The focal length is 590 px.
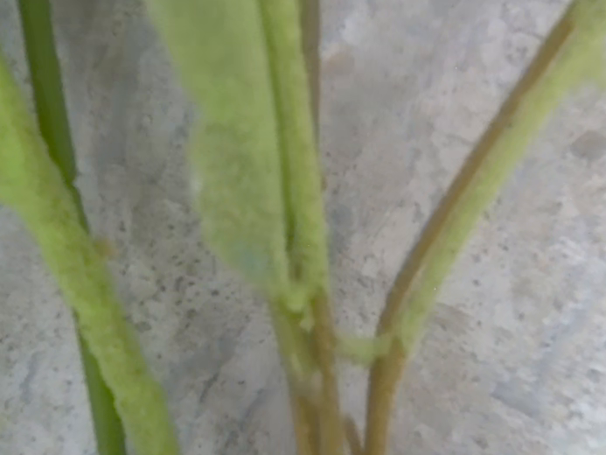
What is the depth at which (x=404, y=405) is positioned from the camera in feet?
0.338

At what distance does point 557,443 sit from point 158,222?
0.082 metres

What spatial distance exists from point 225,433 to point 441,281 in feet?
0.158

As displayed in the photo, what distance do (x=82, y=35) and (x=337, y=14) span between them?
4.8 centimetres

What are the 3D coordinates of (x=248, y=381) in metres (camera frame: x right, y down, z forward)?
(-0.010, 0.027, 0.108)

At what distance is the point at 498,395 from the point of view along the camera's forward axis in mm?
100

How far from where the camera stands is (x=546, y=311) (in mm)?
99

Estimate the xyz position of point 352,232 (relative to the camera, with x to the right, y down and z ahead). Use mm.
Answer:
(9, 1, 106)

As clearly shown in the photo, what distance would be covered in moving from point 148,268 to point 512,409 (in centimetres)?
7.1

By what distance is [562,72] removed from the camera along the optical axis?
100 mm

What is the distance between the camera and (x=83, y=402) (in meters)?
0.114

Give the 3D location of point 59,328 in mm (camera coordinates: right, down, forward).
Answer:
(-46, 19, 115)

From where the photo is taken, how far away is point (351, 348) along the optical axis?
4.10 inches

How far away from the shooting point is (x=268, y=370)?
108 mm

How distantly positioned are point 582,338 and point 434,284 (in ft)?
0.090

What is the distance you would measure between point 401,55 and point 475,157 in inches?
0.84

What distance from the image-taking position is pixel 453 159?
10.3cm

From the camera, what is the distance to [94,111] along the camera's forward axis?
0.376 ft
